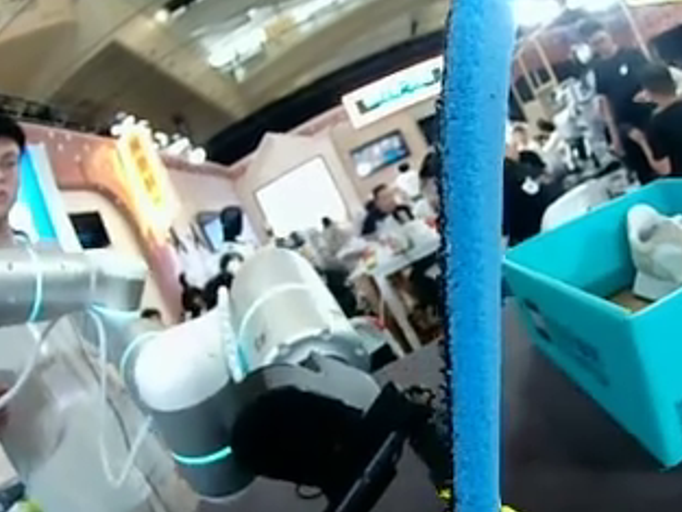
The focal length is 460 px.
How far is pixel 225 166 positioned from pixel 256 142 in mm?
627

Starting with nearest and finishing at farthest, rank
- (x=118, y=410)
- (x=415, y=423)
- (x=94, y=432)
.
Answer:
(x=415, y=423)
(x=94, y=432)
(x=118, y=410)

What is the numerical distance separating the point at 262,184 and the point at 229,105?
140.5cm

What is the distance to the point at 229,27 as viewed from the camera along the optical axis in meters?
6.11

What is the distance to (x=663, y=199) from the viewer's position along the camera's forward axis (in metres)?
0.55

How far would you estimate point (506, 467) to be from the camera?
0.39 meters

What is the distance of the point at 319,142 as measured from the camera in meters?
7.01

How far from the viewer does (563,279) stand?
0.60 meters

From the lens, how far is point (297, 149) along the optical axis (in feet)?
23.35

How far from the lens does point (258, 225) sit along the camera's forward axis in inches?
282.31

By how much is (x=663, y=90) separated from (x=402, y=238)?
188.3 cm

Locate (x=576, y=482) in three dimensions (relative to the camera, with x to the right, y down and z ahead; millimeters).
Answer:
(189, 188, 310)

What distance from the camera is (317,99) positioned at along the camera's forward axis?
7005 mm

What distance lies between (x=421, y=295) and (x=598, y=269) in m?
2.07

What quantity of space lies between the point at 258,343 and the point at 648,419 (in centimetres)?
31.2

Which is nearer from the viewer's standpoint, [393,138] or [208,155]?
[393,138]

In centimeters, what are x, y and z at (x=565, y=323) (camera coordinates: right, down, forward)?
(21.1, 6.1, 39.3)

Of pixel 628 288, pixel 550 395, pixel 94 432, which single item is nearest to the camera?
pixel 550 395

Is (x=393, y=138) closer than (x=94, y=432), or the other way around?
(x=94, y=432)

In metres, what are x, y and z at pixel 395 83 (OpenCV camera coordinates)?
(0.682, -2.661, 6.740)

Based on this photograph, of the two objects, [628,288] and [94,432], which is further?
[94,432]

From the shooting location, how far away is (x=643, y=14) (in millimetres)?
4308

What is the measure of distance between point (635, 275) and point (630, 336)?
0.41 metres
